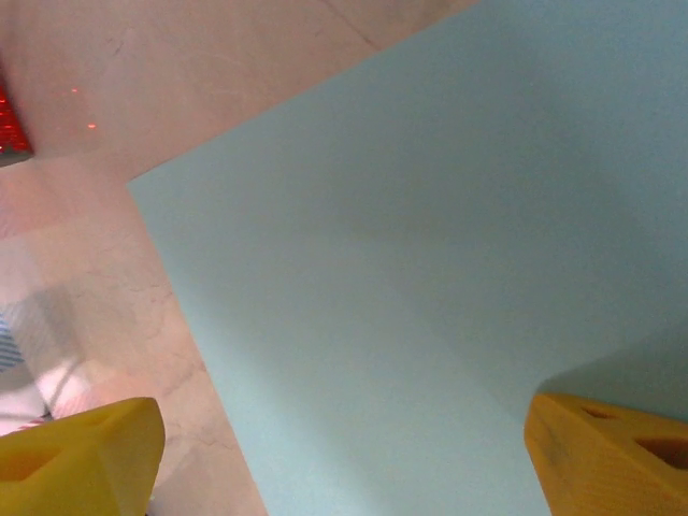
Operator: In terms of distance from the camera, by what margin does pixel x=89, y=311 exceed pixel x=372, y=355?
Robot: Approximately 15.5 centimetres.
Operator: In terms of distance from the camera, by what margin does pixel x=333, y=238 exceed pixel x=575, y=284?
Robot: Approximately 3.4 centimetres.
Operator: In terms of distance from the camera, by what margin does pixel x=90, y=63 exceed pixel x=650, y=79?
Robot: Approximately 9.7 centimetres.
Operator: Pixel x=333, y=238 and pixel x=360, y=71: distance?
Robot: Approximately 4.1 centimetres.
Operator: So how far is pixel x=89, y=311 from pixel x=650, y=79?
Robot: Approximately 30.3 centimetres.
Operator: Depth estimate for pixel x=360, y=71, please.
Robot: Approximately 8.8 centimetres.
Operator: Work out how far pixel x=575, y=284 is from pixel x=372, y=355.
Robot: Approximately 5.8 centimetres.
